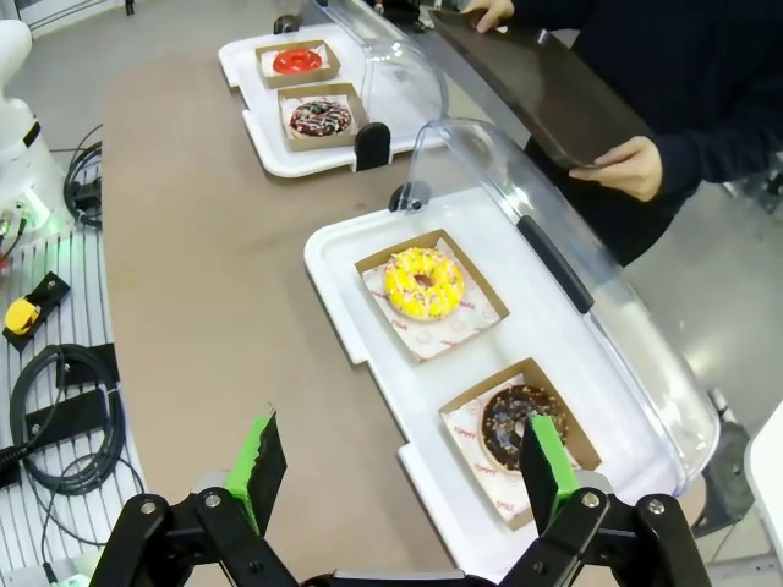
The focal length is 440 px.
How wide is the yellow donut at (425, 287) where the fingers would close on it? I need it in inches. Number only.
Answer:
3.6
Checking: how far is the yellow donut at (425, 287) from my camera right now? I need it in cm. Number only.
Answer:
50.4
